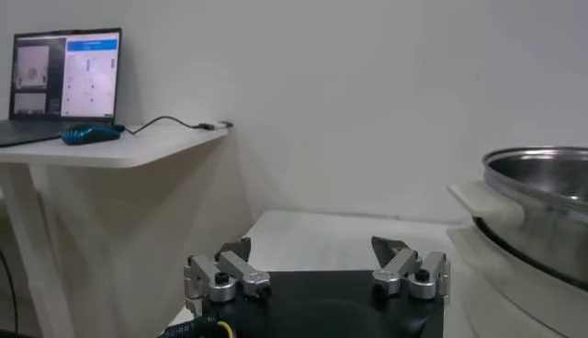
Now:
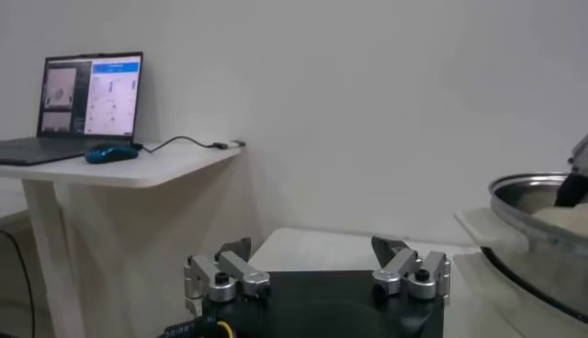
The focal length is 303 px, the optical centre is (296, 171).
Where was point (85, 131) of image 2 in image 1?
[62, 113]
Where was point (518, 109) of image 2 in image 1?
[508, 86]
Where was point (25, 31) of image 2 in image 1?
out of view
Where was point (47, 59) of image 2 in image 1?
[16, 36]
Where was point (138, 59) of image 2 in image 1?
[116, 35]
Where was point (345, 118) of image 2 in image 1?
[335, 97]
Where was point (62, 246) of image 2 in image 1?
[42, 233]
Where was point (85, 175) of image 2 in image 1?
[63, 156]
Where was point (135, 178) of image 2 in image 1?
[117, 158]
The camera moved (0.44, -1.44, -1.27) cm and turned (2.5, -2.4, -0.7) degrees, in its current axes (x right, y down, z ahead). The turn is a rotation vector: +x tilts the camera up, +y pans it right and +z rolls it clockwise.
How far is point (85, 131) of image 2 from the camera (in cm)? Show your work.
Same point in image 1: (62, 113)
Lens distortion: small
With the camera's turn undone = (62, 113) rotated by (-2.5, 2.4, 0.7) degrees = (84, 125)
Disparity in y = 125 − 131 = -6 px, too small to triangulate
Depth ≈ 82.2 cm
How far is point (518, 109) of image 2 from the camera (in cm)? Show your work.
Same point in image 1: (508, 86)
Lens distortion: small
With the camera's turn undone = (508, 86) rotated by (-2.5, 2.4, 0.7) degrees = (526, 100)
Disparity in y = 100 − 109 = -9 px, too small to triangulate
Depth ≈ 59.2 cm
